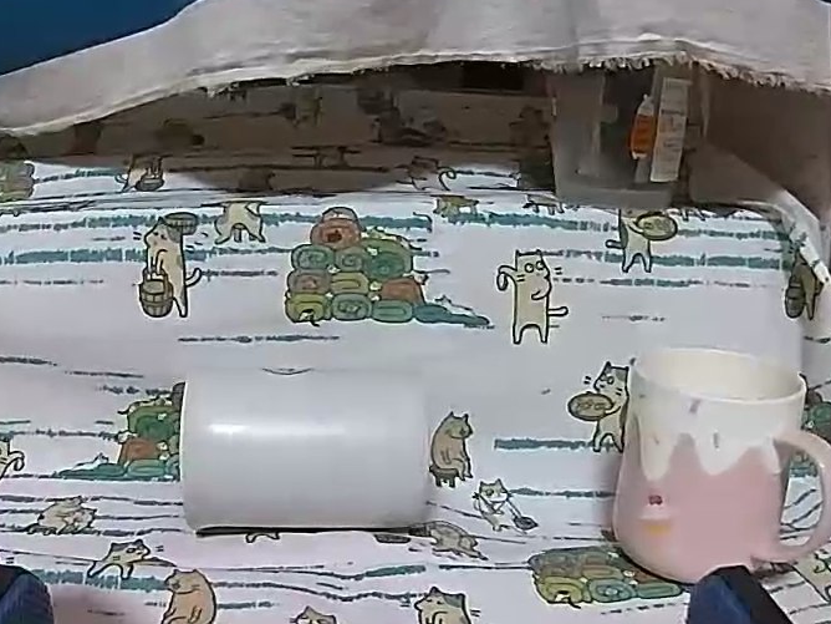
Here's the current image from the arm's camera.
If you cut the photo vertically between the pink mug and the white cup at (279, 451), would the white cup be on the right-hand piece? No.
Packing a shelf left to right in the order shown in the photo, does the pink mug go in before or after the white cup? After.
